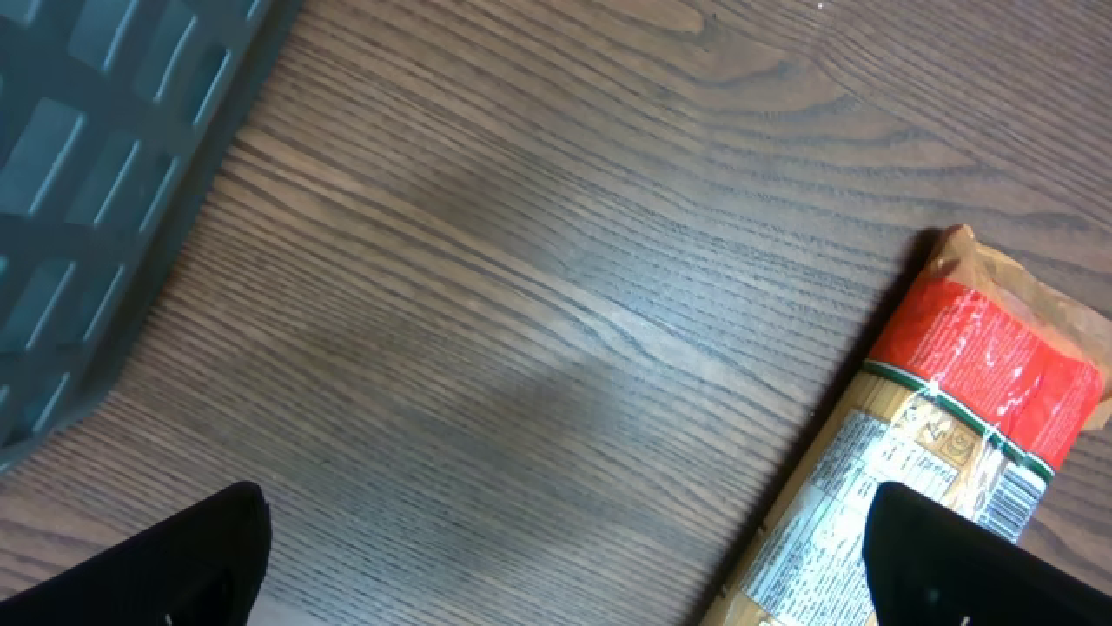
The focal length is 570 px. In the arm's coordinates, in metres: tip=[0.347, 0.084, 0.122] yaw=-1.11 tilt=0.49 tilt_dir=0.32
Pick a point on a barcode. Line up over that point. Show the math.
Barcode: pixel (1017, 492)
Where the gripper would land: (531, 407)
Gap right in the picture: about 0.180 m
Gap up in the picture: about -0.029 m
Picture right, in the arm's axes = (cos(yaw), sin(yaw)) = (cos(-1.11), sin(-1.11)) = (0.445, -0.896)
Picture up, in the arm's axes = (-sin(yaw), cos(yaw)) = (0.896, 0.445)
Move = gap right * picture right + gap up * picture up = 0.180 * (0.445, -0.896) + (-0.029) * (0.896, 0.445) = (0.054, -0.174) m
New position = tip + move = (0.347, 0.084) + (0.054, -0.174) = (0.401, -0.090) m
Distance to move = sqrt(0.054^2 + (-0.174)^2) = 0.182 m
Lined up already (within 0.02 m)? 0.182 >= 0.02, so no
